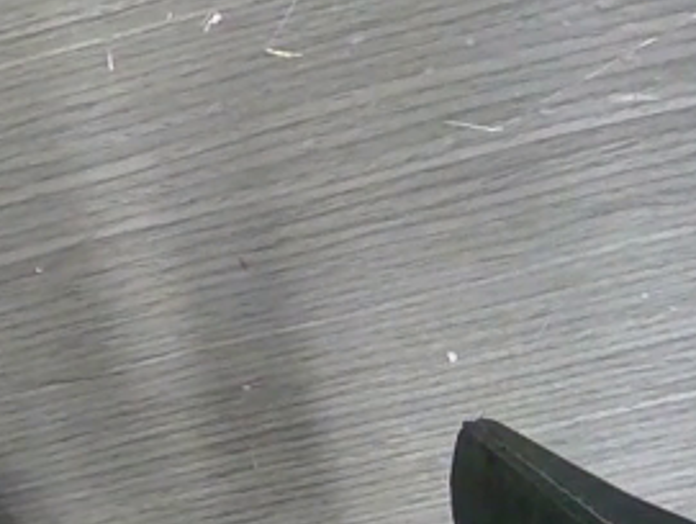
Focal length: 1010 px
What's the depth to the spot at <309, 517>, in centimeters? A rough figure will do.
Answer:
It's 23 cm away.
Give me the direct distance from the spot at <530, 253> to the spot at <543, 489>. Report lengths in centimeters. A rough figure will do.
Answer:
Around 13 cm.
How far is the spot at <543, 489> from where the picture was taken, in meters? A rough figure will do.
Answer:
It's roughly 0.12 m from the lens.
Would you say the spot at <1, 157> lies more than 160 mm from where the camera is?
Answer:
Yes
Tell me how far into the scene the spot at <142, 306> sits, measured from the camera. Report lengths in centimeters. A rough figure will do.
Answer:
I'd estimate 23 cm.
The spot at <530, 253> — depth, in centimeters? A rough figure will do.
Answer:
Roughly 24 cm.
